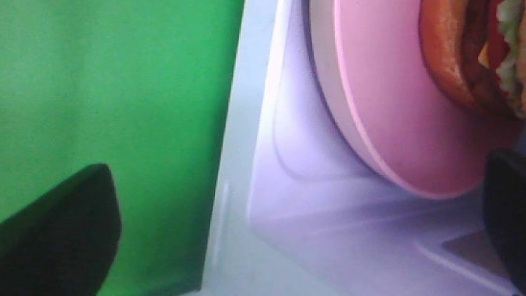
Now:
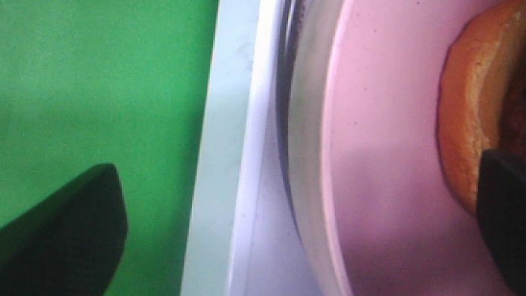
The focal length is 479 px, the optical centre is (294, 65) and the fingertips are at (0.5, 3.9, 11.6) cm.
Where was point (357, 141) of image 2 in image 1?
[360, 15]
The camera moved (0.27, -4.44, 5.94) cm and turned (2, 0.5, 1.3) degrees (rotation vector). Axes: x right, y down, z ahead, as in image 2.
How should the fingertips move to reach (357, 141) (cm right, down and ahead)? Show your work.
Same point in image 1: (360, 15)
Lens distortion: small
With the camera's turn undone = (360, 15) rotated by (-2, -0.5, -1.3) degrees = (355, 30)
Shift in y = 30 - 141 = -111 px
Pixels from centre = 30 - 65 = -35 px
Depth = (focal length * move down - pixels from centre * move ahead) / shift = (479 * (-4.44) - (-35) * 5.94) / (-111) = (-2126.76 - (-207.9)) / (-111) = -1918.86 / (-111) = 17.3 cm
Right of the camera = (x - centre x) * depth / focal length = (357 - 294) * 17.3 / 479 = 2.3 cm
Down from the camera = (y - centre y) * depth / focal length = (141 - 65) * 17.3 / 479 = 2.7 cm
From the fingertips = (right, down, depth) - fingertips = (2.3, 2.7, 17.3) - (0.5, 3.9, 11.6) = (1.8, -1.2, 5.7) cm
Between the fingers? no
